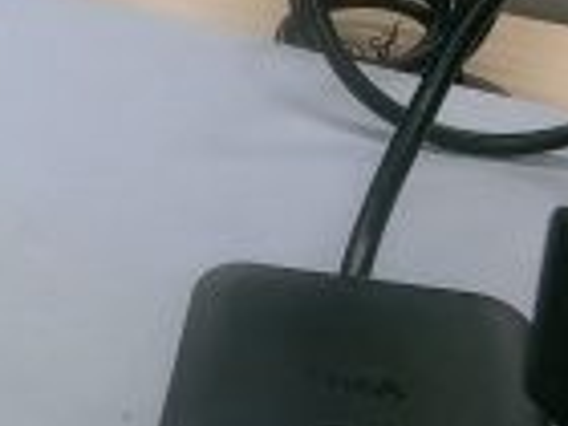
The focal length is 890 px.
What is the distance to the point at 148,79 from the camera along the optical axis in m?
0.321

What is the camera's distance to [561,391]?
11.1cm

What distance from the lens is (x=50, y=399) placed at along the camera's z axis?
0.207 m

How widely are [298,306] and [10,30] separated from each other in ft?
0.767

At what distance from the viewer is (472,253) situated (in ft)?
0.854

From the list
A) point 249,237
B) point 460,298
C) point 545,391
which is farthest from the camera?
point 249,237

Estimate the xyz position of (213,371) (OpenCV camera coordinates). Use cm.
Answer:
(-1.2, 2.6, 14.7)

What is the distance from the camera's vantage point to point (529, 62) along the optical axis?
38.5 centimetres

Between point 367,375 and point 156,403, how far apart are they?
0.077 metres

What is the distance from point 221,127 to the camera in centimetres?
30.0

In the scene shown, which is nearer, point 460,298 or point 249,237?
point 460,298

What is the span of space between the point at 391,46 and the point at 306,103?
3.08 inches

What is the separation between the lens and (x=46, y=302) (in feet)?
0.759

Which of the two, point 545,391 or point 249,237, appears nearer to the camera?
point 545,391

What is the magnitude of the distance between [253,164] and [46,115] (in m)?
0.076

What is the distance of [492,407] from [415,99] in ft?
0.321

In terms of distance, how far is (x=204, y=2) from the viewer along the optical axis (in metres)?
0.411

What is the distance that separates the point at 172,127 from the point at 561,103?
0.155 meters

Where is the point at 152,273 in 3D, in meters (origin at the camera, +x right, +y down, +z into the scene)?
(-0.037, 0.017, 0.243)

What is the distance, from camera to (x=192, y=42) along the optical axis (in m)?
0.344

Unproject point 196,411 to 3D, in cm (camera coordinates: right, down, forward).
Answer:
(-1.4, 3.1, 14.0)

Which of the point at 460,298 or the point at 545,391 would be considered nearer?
the point at 545,391

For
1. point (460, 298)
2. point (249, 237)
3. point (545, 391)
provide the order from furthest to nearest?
point (249, 237)
point (460, 298)
point (545, 391)
